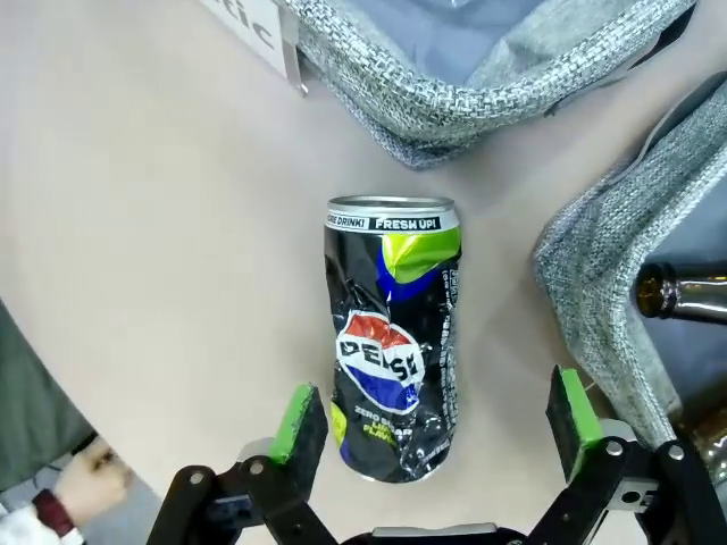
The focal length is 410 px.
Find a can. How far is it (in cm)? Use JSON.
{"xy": [392, 246], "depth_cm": 14.5}
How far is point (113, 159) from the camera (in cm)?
20.8
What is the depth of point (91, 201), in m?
0.22
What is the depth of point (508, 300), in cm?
19.9
